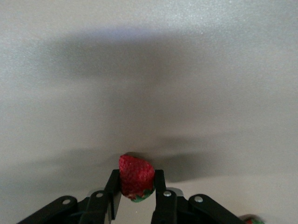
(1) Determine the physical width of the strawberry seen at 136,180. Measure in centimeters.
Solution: Looks like 2.7 centimeters.
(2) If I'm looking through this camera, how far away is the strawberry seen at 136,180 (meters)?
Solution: I'd estimate 0.140 meters.
